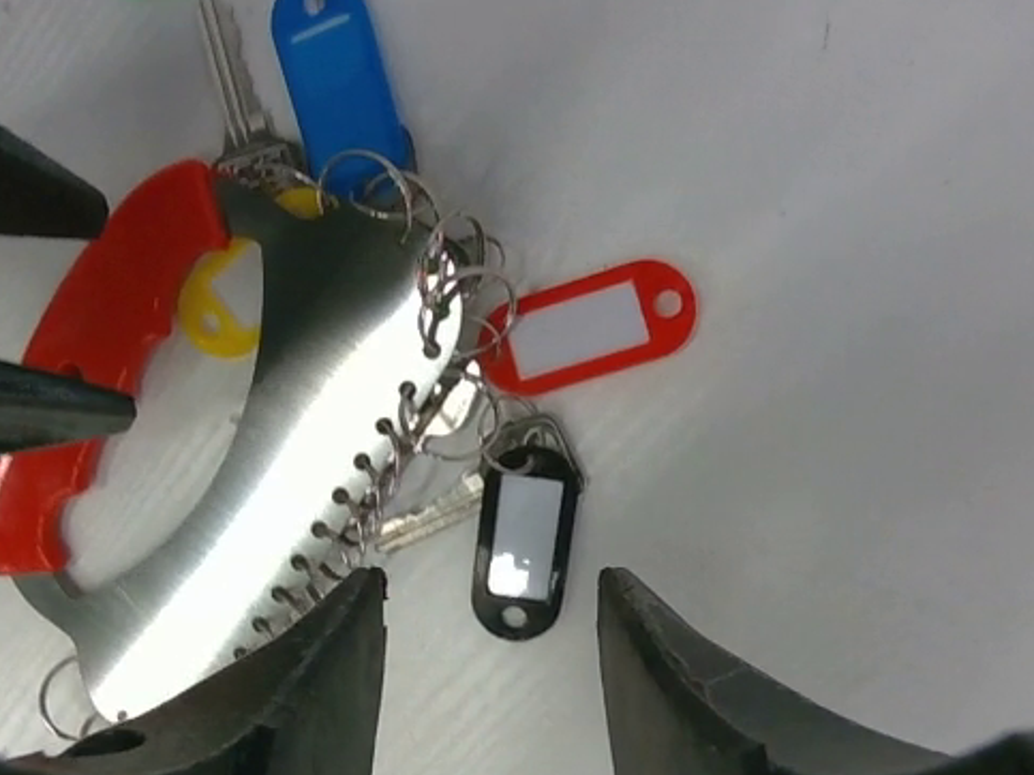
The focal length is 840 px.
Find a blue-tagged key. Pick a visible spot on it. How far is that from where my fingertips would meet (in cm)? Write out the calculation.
Where the fingertips would meet: at (492, 583), depth ≈ 14.9 cm
Blue-tagged key: at (320, 20), depth ≈ 17.5 cm
Ahead = object depth - fingertip depth = 17.5 - 14.9 = 2.6 cm
Right of the fingertips ≈ -3.7 cm
Down from the fingertips ≈ -11.6 cm
Distance = √(ahead² + right² + down²) = √(2.6² + (-3.7)² + (-11.6)²) = 12.5 cm
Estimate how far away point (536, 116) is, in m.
0.177
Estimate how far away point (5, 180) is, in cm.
15.6
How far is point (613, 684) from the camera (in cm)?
13.7
